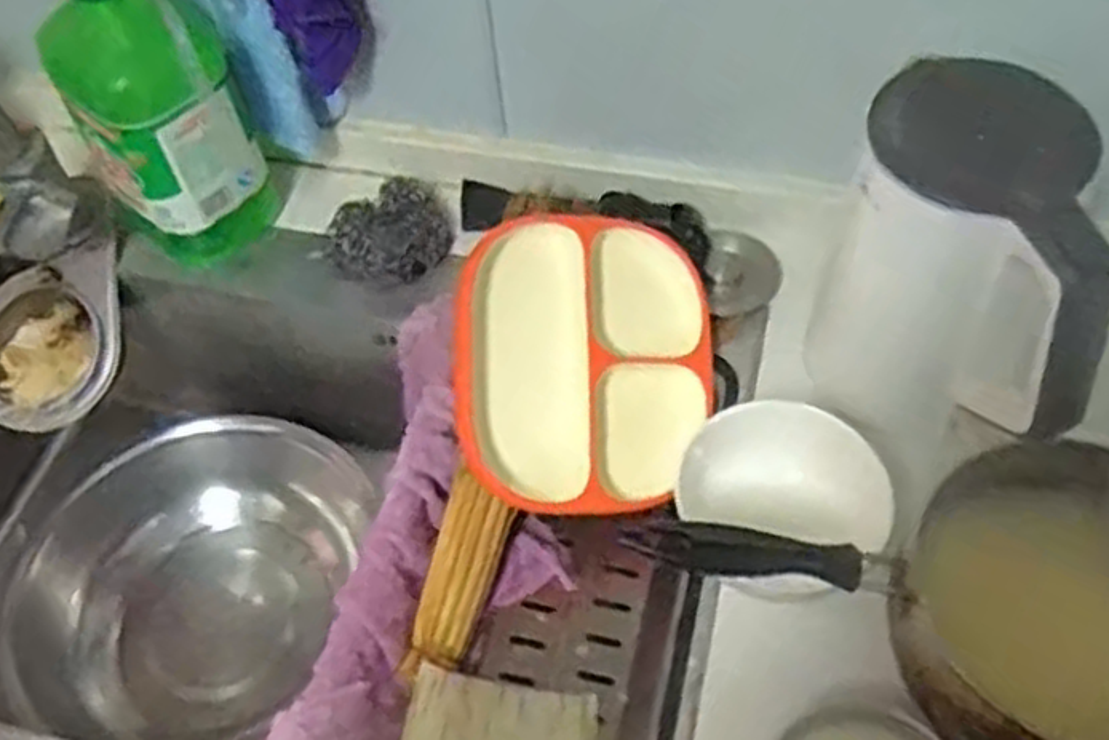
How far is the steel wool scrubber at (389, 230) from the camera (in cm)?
84.5
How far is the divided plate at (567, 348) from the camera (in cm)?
73.4
